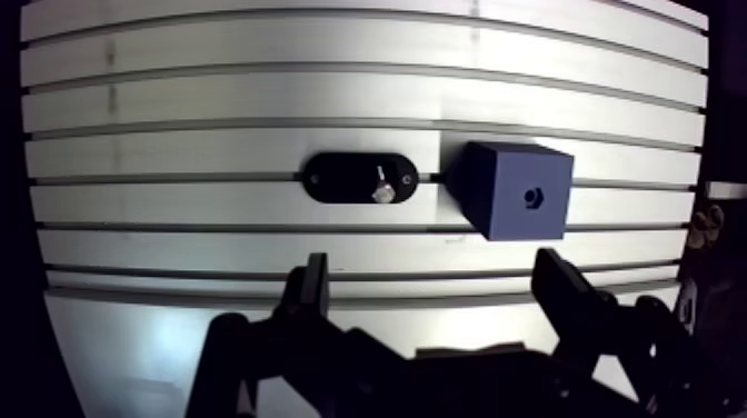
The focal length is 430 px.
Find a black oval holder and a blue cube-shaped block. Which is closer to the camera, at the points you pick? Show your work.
Black oval holder: at (332, 178), depth ≈ 37.3 cm
Blue cube-shaped block: at (501, 211), depth ≈ 33.5 cm
Comparison: 33.5 < 37.3
Answer: blue cube-shaped block
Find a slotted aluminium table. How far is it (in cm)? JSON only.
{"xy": [222, 99], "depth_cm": 36.2}
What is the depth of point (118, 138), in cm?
36.3
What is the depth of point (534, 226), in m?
0.340
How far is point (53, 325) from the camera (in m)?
0.399
